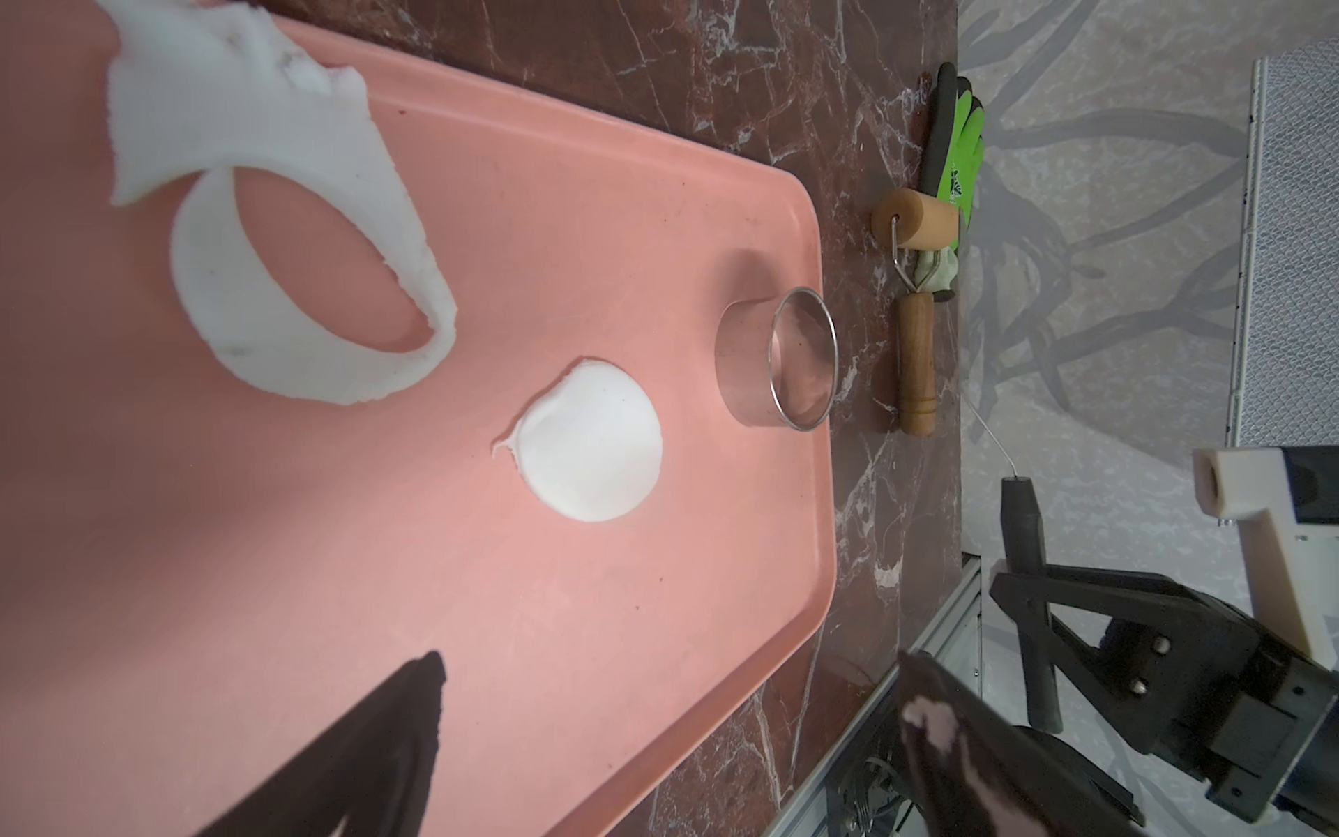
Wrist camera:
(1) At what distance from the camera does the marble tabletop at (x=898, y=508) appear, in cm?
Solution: Roughly 43.3 centimeters
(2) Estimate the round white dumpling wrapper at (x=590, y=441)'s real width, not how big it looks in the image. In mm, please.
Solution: Roughly 63 millimeters
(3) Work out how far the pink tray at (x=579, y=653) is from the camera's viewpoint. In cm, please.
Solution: Roughly 19.5 centimeters
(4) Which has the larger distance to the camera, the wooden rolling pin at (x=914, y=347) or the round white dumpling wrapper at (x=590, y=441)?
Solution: The wooden rolling pin
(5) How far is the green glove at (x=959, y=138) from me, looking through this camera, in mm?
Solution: Roughly 461 millimeters
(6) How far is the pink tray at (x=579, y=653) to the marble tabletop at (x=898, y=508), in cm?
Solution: Roughly 34.6 centimeters
